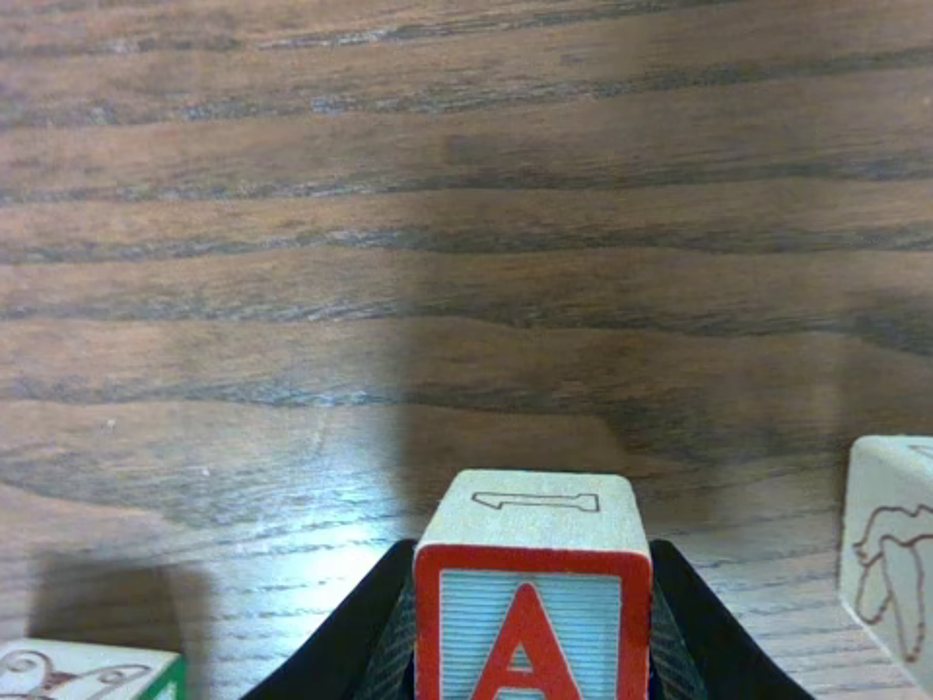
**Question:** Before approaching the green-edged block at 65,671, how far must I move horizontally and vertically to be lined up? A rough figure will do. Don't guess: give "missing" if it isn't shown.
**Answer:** About 8 cm to the left and 2 cm down.

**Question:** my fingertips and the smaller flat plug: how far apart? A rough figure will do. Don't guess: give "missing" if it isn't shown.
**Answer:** missing

